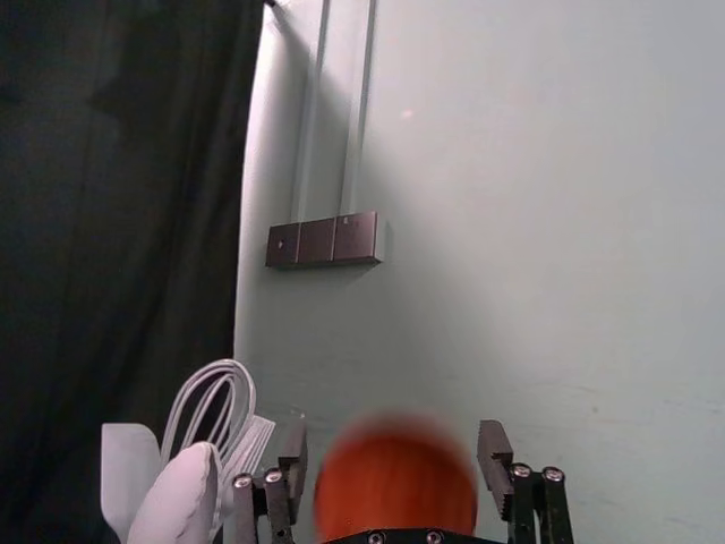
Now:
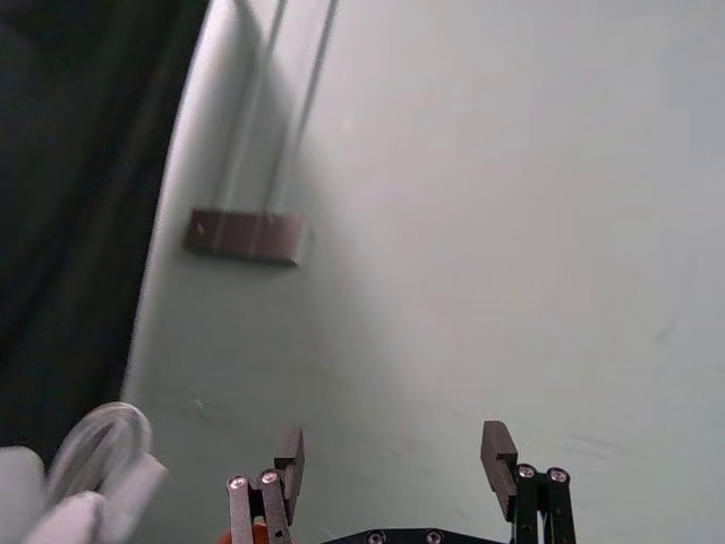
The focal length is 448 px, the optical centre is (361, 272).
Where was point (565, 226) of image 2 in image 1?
[671, 158]
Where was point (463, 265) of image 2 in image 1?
[558, 225]
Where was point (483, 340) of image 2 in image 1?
[597, 301]
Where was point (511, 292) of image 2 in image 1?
[620, 243]
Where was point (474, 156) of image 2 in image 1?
[547, 111]
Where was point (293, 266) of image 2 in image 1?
[375, 263]
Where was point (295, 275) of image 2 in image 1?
[378, 272]
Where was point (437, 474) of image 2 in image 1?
[572, 458]
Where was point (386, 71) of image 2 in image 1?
[437, 53]
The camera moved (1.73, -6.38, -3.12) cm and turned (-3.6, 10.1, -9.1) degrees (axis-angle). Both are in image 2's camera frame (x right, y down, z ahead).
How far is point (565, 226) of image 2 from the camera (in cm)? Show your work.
In image 1: (671, 158)
Lens distortion: small
Without the rotation = (671, 158) rotated by (3.6, -10.1, 9.1) degrees = (584, 181)
Disparity in y = 181 - 226 = -45 px
Pixels from centre = 181 - 272 = -91 px
Depth = (focal length · move down - pixels from centre · move ahead) / disparity = (448 · (-6.38) - (-91) · (-3.12)) / (-45) = (-2858.24 - 283.92) / (-45) = -3142.16 / (-45) = 69.8 cm
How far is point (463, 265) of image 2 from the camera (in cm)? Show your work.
In image 1: (558, 225)
Lens distortion: small
Without the rotation = (558, 225) rotated by (3.6, -10.1, 9.1) degrees = (478, 224)
Disparity in y = 224 - 265 = -41 px
Pixels from centre = 224 - 272 = -48 px
Depth = (focal length · move down - pixels from centre · move ahead) / disparity = (448 · (-6.38) - (-48) · (-3.12)) / (-41) = (-2858.24 - 149.76) / (-41) = -3008 / (-41) = 73.4 cm
